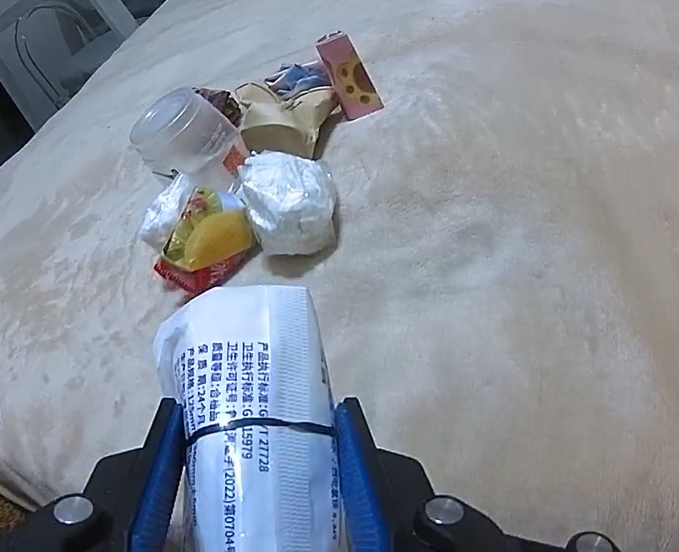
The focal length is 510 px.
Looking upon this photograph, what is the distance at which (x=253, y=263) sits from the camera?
312 mm

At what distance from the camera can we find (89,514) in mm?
69

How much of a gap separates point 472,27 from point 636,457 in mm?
352

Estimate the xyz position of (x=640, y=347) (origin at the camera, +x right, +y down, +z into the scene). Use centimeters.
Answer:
(13.1, 2.9, 19.1)

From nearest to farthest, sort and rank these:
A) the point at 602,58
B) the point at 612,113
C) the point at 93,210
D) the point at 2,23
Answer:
the point at 612,113 → the point at 602,58 → the point at 93,210 → the point at 2,23

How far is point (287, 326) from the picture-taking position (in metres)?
0.121

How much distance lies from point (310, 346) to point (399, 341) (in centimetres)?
12.7

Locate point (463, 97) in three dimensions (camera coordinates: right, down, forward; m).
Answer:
(0.087, -0.119, 0.326)

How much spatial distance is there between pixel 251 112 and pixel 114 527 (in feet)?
0.928

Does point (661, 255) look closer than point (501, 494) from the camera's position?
No

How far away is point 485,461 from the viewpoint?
0.191 metres

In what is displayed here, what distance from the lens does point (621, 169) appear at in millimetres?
256

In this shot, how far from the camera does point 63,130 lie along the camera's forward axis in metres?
0.614

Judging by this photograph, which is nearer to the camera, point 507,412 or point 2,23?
point 507,412

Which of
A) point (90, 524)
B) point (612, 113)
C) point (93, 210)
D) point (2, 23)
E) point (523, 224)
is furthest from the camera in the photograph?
point (2, 23)

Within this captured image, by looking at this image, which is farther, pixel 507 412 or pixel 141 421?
pixel 141 421

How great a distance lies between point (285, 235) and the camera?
10.81 inches

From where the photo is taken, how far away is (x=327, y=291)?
0.906 feet

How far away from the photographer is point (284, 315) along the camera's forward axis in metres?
0.122

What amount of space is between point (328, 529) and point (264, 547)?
0.050 ft

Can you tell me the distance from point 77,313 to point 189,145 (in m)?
0.150

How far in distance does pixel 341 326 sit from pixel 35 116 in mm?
1592

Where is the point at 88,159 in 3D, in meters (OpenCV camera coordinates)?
(-0.269, -0.130, 0.499)
